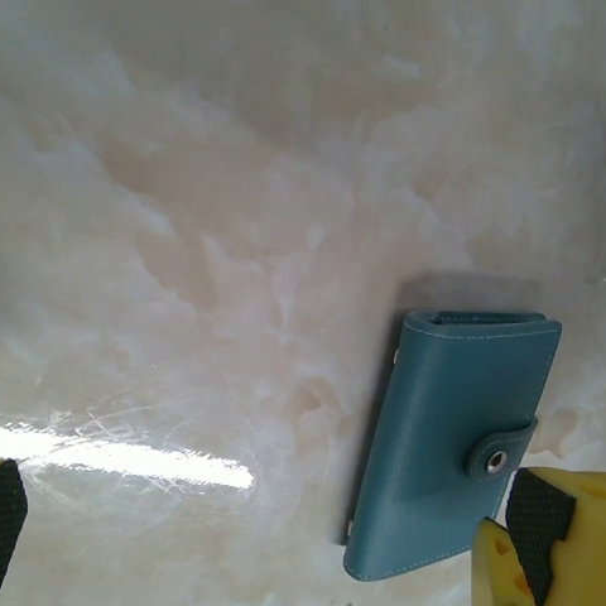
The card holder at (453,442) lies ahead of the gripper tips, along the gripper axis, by 7.0 cm.
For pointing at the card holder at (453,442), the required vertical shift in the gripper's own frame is down.
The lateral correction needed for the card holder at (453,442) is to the right.
